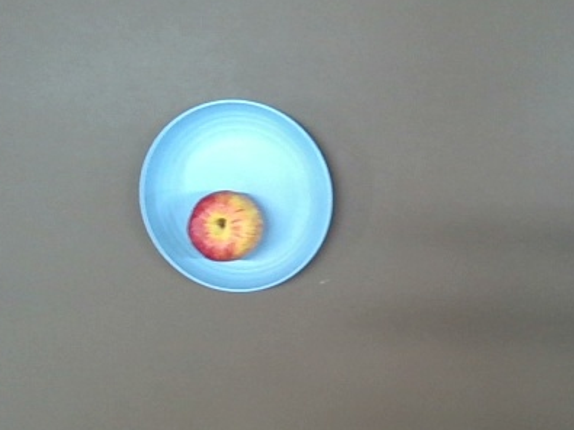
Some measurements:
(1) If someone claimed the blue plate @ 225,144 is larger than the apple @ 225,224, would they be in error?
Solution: No.
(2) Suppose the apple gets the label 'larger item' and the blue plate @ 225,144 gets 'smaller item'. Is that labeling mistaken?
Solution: Yes.
